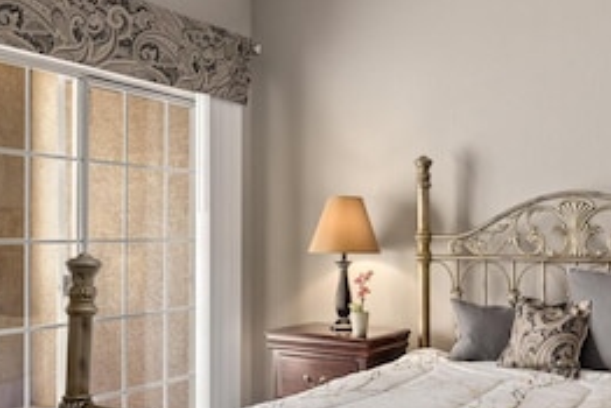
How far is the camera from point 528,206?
11.9 ft

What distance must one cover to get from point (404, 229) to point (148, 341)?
1.46 meters

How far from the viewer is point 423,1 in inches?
160

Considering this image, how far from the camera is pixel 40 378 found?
3504 mm

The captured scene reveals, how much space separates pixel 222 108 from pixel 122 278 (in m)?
1.16

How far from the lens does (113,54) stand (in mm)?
3672

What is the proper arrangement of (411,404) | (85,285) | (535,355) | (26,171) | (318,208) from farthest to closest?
(318,208), (26,171), (535,355), (411,404), (85,285)

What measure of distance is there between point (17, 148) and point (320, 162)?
1.62m

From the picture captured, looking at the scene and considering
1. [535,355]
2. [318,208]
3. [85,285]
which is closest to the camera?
[85,285]

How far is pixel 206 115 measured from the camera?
4445mm

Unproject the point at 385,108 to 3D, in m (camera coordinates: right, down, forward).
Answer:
(0.44, -0.51, 4.18)

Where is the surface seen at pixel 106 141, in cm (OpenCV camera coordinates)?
(-97, -30, 390)

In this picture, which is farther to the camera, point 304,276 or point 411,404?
point 304,276

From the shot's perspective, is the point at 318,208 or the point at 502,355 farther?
the point at 318,208

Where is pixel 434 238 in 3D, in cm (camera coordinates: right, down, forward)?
(66, 18, 391)

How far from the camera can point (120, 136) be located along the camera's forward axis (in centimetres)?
398

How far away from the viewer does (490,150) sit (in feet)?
12.5

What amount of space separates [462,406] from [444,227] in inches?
63.3

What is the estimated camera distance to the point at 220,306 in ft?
14.5

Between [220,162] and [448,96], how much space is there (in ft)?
4.45

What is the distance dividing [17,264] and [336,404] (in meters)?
1.73

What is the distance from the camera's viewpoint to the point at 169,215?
428cm

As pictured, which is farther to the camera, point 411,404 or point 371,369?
point 371,369
